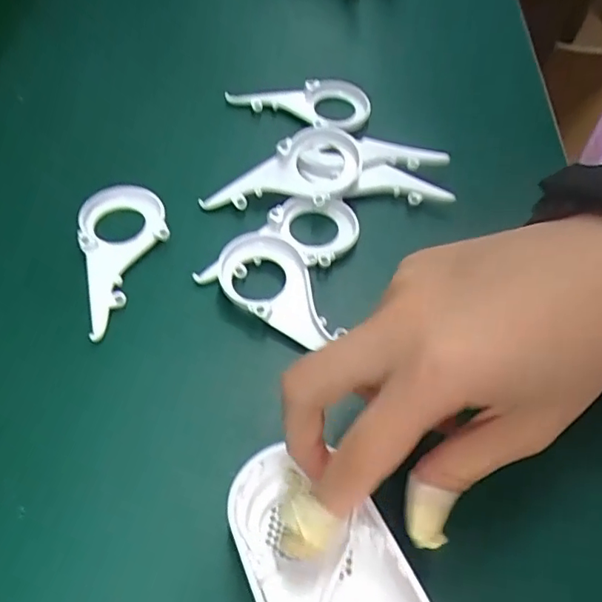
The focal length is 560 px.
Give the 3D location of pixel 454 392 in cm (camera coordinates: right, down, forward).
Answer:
(4.8, 2.9, 17.4)

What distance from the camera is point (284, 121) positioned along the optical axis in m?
0.381

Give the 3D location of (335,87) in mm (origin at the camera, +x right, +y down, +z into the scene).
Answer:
(24, -150, 390)

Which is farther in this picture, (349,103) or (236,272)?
(349,103)

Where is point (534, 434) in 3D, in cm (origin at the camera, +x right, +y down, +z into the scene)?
(8.0, 4.6, 19.1)

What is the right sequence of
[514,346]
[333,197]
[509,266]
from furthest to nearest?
[333,197] → [509,266] → [514,346]

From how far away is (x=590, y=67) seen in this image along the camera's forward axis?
627 mm

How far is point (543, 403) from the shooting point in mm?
185

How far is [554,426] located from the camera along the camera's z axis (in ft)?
0.627

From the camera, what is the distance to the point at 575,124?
0.691 m

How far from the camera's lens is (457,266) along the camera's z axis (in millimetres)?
206

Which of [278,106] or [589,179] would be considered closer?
[589,179]

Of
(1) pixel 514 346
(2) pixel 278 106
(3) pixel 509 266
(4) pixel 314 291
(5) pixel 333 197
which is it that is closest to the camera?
(1) pixel 514 346

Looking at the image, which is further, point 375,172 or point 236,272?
point 375,172

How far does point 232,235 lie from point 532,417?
0.664ft

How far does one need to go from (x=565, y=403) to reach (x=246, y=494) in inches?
4.91

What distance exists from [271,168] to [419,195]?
0.290 feet

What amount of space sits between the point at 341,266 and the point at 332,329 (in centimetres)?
4.9

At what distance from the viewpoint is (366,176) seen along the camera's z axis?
0.334 metres

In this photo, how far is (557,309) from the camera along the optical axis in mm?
190

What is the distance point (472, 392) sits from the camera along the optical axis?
0.174m

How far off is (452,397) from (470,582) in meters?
0.129

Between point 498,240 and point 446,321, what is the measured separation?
0.049 metres
